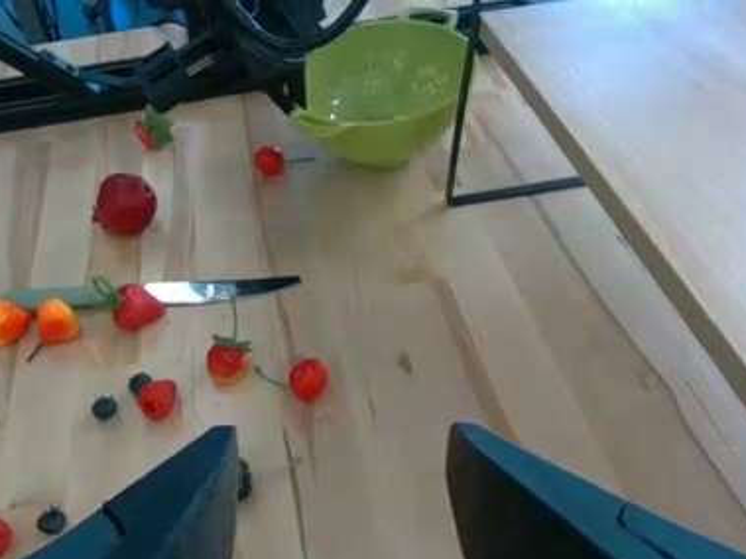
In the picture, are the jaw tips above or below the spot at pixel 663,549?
above

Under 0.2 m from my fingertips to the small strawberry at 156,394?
nope

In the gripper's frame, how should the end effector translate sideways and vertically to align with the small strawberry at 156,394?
left 0.096 m, down 0.105 m

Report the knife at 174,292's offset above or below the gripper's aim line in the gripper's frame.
down 0.067 m

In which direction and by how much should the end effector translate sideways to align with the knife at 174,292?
left 0.099 m

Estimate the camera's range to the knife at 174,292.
0.466 m

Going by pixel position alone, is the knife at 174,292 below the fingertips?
nope

